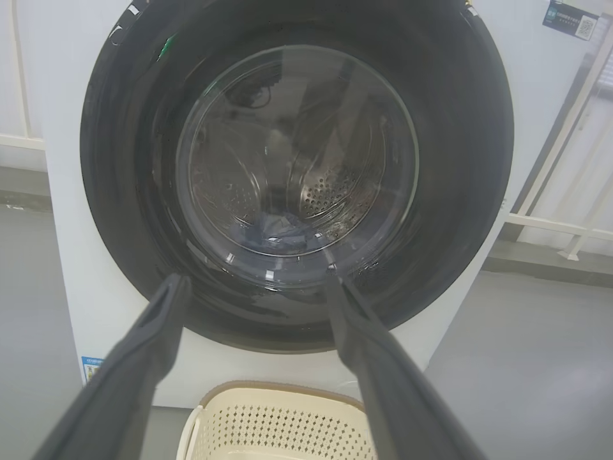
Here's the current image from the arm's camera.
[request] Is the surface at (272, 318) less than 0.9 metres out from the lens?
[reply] Yes.
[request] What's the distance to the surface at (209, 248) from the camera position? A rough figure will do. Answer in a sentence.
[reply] From the viewpoint of this photo, the surface at (209, 248) is 0.40 metres away.
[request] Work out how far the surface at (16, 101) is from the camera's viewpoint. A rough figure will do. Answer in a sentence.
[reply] The range from the camera to the surface at (16, 101) is 0.95 metres.
